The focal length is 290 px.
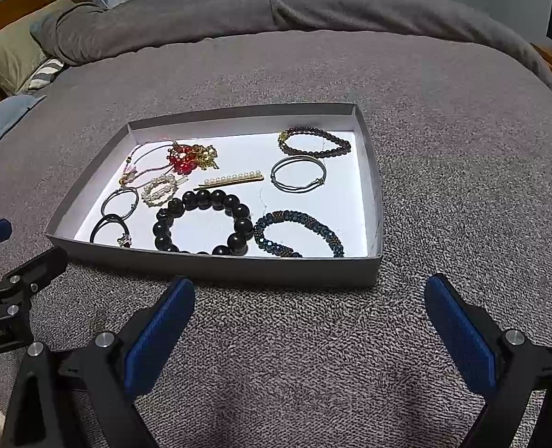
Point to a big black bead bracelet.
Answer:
(202, 223)

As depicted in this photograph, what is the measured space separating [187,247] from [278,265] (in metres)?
0.09

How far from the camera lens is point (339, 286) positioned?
183 millimetres

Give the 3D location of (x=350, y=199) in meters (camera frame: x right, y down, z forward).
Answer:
(0.062, -0.020, 0.232)

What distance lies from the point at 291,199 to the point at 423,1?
0.70 metres

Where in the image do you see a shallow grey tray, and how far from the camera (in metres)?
(236, 269), 0.179 metres

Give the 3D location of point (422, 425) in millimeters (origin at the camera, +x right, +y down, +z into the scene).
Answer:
(87, 131, 130)

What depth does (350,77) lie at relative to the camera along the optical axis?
39.2 cm

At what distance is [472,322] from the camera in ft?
0.22

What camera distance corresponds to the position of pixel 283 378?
0.16 metres

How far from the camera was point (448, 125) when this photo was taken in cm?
28.2

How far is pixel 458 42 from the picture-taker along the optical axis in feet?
1.64

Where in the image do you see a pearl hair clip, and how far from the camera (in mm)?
(229, 180), 266 mm

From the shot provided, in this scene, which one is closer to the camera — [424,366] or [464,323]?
[464,323]

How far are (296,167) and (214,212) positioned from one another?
0.09 m

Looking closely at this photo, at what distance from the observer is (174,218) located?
9.80 inches

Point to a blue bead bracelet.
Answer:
[298,232]

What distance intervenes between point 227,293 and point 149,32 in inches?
34.97

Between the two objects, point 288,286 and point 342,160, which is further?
point 342,160

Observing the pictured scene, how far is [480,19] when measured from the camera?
1.505 ft

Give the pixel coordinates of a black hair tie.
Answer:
[109, 230]

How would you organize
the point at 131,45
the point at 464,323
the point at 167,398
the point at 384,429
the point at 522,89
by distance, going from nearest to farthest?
the point at 464,323, the point at 384,429, the point at 167,398, the point at 522,89, the point at 131,45
